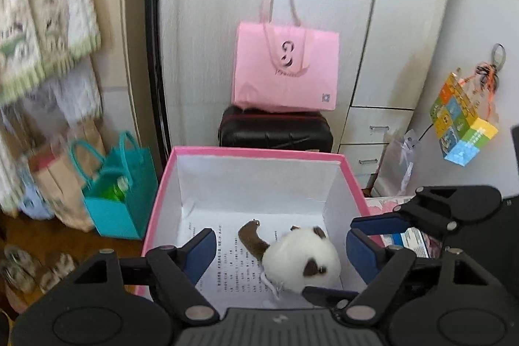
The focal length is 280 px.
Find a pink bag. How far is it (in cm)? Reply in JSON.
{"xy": [286, 69], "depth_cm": 78.5}
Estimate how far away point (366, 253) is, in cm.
11.2
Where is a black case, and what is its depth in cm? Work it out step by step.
Location: (245, 129)
Opposite edges: (220, 125), (330, 131)
Size in the image = √((330 − 220)² + (131 − 125)²) = 110 px
Physical size ≈ 34.7 cm
Depth = focal length × physical size ÷ size in the image = 280 × 34.7 ÷ 110 = 88.3 cm
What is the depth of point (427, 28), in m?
0.869
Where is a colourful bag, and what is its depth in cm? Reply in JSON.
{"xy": [114, 218], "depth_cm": 75.5}
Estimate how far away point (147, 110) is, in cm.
109.9
